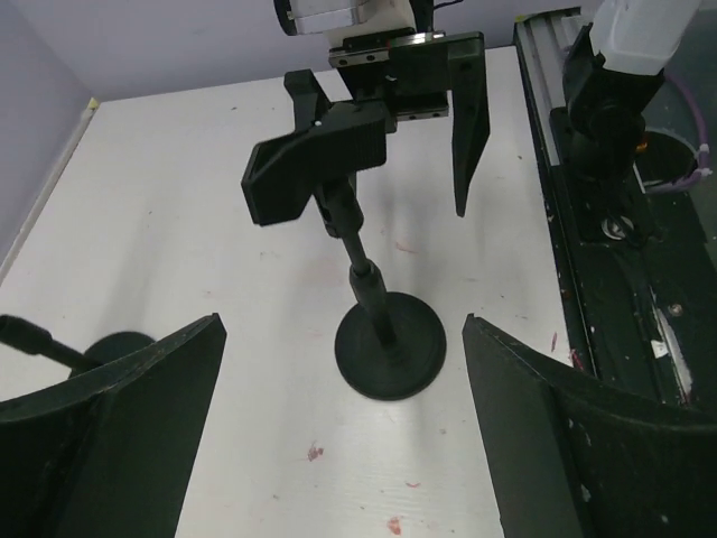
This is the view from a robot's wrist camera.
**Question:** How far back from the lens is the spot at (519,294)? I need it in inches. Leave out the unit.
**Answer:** 17.3

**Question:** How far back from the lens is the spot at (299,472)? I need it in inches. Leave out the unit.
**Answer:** 15.4

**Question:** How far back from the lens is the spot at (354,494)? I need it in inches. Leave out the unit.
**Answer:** 14.8

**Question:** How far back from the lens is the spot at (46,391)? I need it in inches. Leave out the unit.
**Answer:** 3.5

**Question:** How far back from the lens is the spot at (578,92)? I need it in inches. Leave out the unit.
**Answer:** 15.3

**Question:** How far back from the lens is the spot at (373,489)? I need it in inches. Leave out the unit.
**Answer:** 14.7

